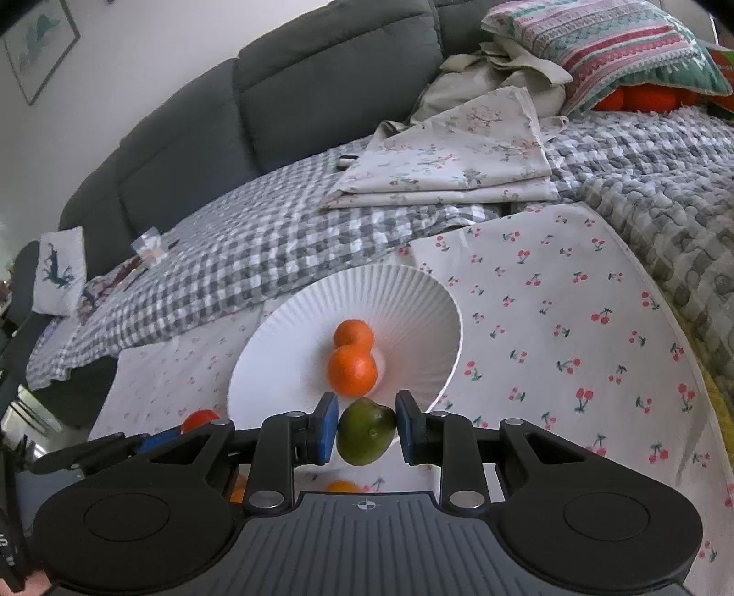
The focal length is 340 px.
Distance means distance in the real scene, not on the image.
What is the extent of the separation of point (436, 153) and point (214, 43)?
100.3 centimetres

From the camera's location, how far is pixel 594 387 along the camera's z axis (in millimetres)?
189

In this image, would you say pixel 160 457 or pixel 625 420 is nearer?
pixel 160 457

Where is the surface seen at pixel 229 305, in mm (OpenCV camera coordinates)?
(-197, -16, 458)

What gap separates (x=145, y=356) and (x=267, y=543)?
23.55 inches

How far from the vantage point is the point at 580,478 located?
0.181 feet

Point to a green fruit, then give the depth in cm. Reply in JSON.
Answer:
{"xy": [366, 430], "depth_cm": 12.6}

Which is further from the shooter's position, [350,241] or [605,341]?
[350,241]

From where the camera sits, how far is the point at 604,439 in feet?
0.54

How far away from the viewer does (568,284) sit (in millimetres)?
248

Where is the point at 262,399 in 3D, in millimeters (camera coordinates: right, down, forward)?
(-94, 73, 287)

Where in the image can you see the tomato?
[200,417]

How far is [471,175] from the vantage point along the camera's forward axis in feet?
1.23

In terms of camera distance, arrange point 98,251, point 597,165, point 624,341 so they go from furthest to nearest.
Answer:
point 98,251 > point 597,165 > point 624,341

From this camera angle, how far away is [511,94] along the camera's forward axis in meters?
0.38

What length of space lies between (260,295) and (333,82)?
0.60 meters

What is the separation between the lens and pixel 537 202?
0.33 metres

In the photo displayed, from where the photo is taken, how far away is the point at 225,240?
20.44 inches

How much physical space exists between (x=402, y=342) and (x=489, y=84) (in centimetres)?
47.6
